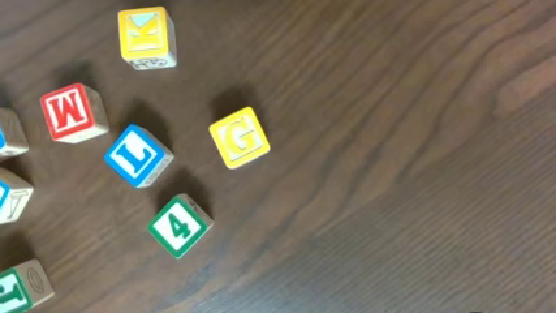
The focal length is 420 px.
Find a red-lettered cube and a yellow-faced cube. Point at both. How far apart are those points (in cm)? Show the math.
Red-lettered cube: pixel (70, 104), depth: about 26.9 cm
Yellow-faced cube: pixel (241, 140), depth: about 26.3 cm
Difference in the image plane: about 11.1 cm
Depth difference = 26.9 - 26.3 = 0.6 cm
Straight-line distance = sqrt(difference in the image plane^2 + depth difference^2) = sqrt(11.1^2 + 0.6^2) = 11.1 cm
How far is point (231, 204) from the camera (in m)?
0.297
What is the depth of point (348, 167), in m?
0.290
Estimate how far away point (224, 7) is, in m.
0.287
